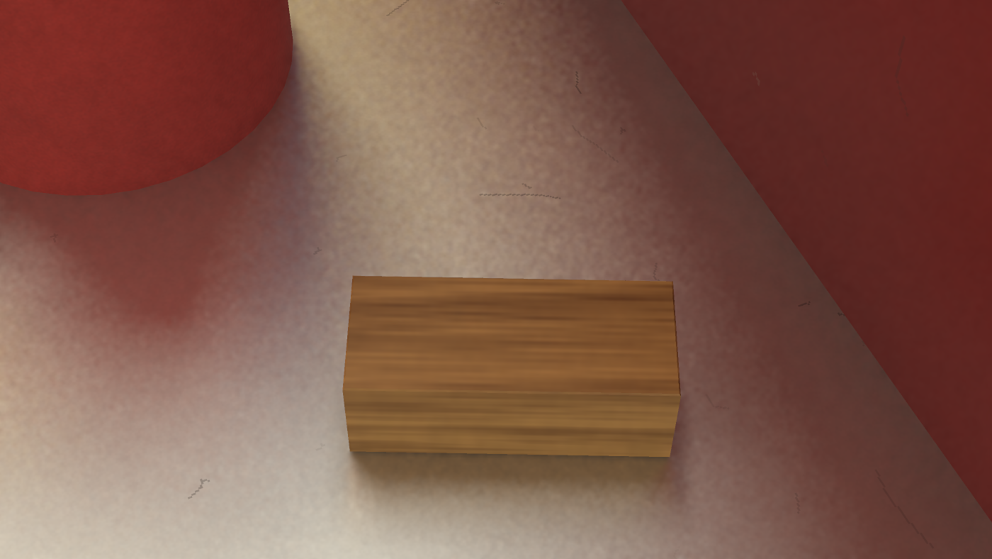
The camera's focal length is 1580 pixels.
Depth estimate for the block at (511, 366), please. (in cm) Roughly is fine. Just the number. 29
Depth estimate for the point at (692, 363), please. (in cm) Roughly is fine. Just the number. 31
Depth estimate for the point at (422, 429), please. (in cm) Roughly is fine. Just the number. 29
Depth estimate for the point at (545, 296), please. (in cm) Roughly is fine. Just the number. 30
Depth estimate for the point at (251, 357), please. (in cm) Roughly is fine. Just the number. 31
Depth estimate for the point at (575, 552), please. (in cm) Roughly is fine. Just the number. 29
What is the distance between the point at (422, 429) and the block at (511, 366), measured point to point in cm? Roughly is fine. Just the number. 2
Looking at this photo, what's the depth of the point at (45, 114) in cm? Roughly is fine. Just the number. 32
